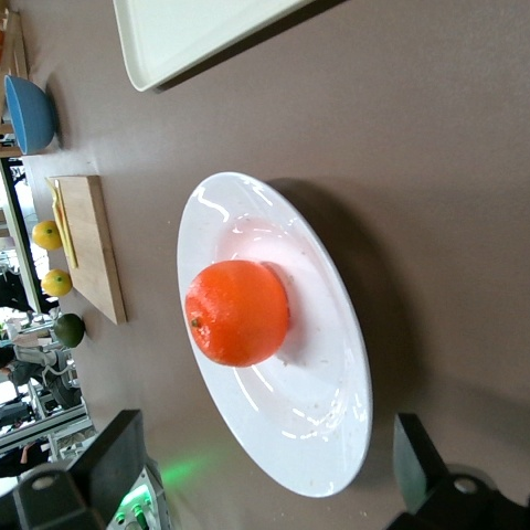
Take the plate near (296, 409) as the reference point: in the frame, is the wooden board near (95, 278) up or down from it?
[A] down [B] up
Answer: [B] up
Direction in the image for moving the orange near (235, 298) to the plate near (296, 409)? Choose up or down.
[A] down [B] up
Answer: [A] down
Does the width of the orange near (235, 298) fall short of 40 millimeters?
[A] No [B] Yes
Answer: [A] No
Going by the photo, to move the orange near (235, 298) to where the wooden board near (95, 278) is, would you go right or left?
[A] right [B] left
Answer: [B] left
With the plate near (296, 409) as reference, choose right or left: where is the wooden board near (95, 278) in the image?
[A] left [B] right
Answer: [A] left
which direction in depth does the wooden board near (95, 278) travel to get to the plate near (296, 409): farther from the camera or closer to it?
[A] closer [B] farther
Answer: [A] closer
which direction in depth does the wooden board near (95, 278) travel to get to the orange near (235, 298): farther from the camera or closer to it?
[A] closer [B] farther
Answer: [A] closer
